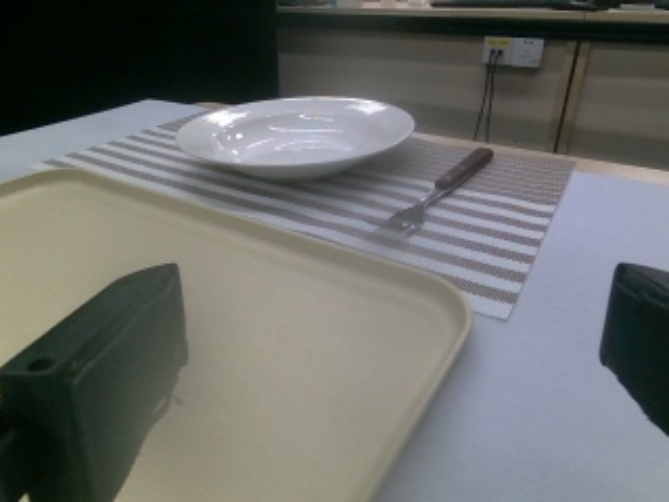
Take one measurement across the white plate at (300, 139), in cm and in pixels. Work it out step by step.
Actual span ≈ 19.4 cm
Edge pixels: (176, 139), (404, 139)
Span in pixels = 404 − 176 = 228 px
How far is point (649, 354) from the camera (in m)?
0.071
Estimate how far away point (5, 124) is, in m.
0.775
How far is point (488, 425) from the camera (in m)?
0.173
